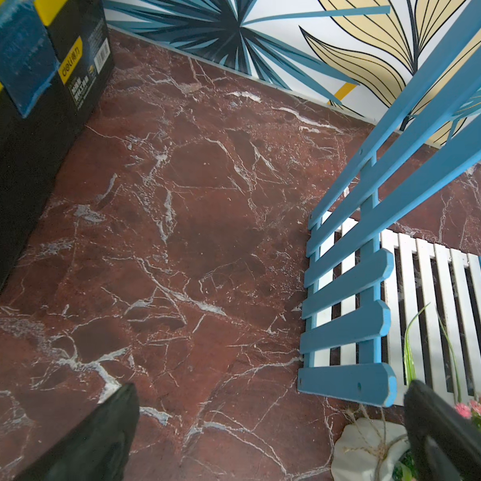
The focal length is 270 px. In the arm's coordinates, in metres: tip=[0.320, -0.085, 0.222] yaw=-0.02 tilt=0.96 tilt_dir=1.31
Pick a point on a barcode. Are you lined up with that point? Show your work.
Barcode: at (102, 55)
Spot straight below the gripper: (205, 381)
Error right in the picture ≈ -0.168 m
Error up in the picture ≈ 0.346 m
Picture right, in the arm's axes = (cos(yaw), sin(yaw)) = (cos(-0.02), sin(-0.02)) = (1.000, -0.020)
Picture up, in the arm's axes = (-sin(yaw), cos(yaw)) = (0.020, 1.000)
Move = error right * picture right + error up * picture up = -0.168 * (1.000, -0.020) + 0.346 * (0.020, 1.000) = (-0.161, 0.349) m
Goal = tip + move = (0.320, -0.085) + (-0.161, 0.349) = (0.159, 0.264) m
Distance to move = sqrt((-0.161)^2 + 0.349^2) = 0.384 m
Lined up (within 0.02 m)? 0.384 >= 0.02, so no
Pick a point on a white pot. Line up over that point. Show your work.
White pot: at (353, 466)
Spot straight below the gripper: (205, 381)
Error right in the picture ≈ 0.134 m
Error up in the picture ≈ -0.064 m
Picture right, in the arm's axes = (cos(yaw), sin(yaw)) = (cos(-0.02), sin(-0.02)) = (1.000, -0.020)
Picture up, in the arm's axes = (-sin(yaw), cos(yaw)) = (0.020, 1.000)
Move = error right * picture right + error up * picture up = 0.134 * (1.000, -0.020) + (-0.064) * (0.020, 1.000) = (0.133, -0.067) m
Goal = tip + move = (0.320, -0.085) + (0.133, -0.067) = (0.453, -0.152) m
Distance to move = sqrt(0.133^2 + (-0.067)^2) = 0.149 m
Lined up to begin with (within 0.02 m)? 0.149 >= 0.02, so no
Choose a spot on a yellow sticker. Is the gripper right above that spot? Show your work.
Yellow sticker: at (75, 54)
Spot straight below the gripper: (205, 381)
Error right in the picture ≈ -0.175 m
Error up in the picture ≈ 0.296 m
Picture right, in the arm's axes = (cos(yaw), sin(yaw)) = (cos(-0.02), sin(-0.02)) = (1.000, -0.020)
Picture up, in the arm's axes = (-sin(yaw), cos(yaw)) = (0.020, 1.000)
Move = error right * picture right + error up * picture up = -0.175 * (1.000, -0.020) + 0.296 * (0.020, 1.000) = (-0.169, 0.299) m
Goal = tip + move = (0.320, -0.085) + (-0.169, 0.299) = (0.151, 0.214) m
Distance to move = sqrt((-0.169)^2 + 0.299^2) = 0.343 m
Lined up (within 0.02 m)? 0.343 >= 0.02, so no
